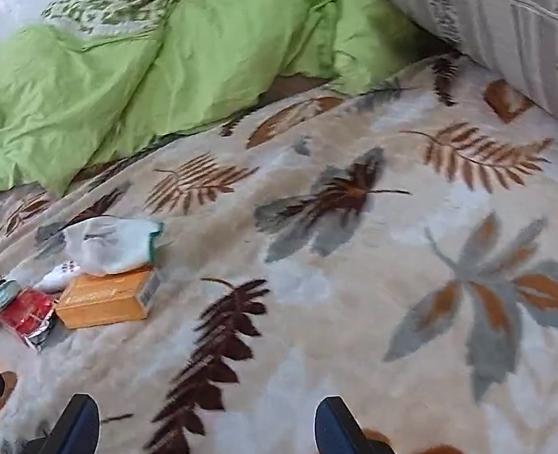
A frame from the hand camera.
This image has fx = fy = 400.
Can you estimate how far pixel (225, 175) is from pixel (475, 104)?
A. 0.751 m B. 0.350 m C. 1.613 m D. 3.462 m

B

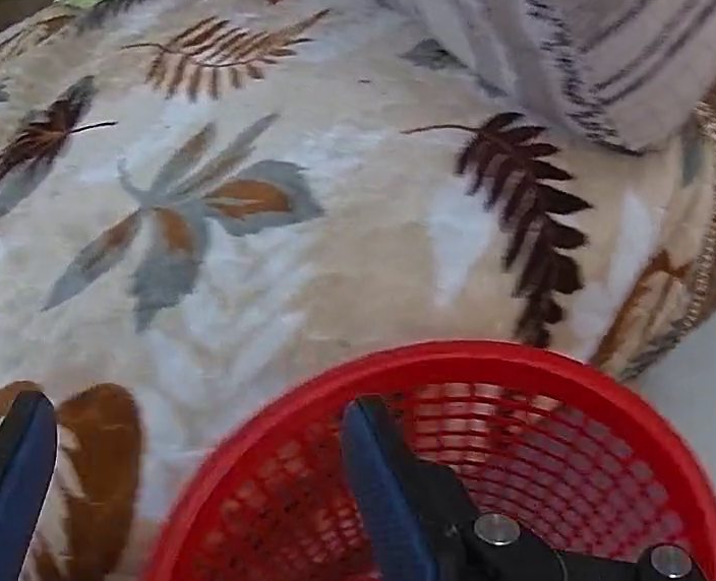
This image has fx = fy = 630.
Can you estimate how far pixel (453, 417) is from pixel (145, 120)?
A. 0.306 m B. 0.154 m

A

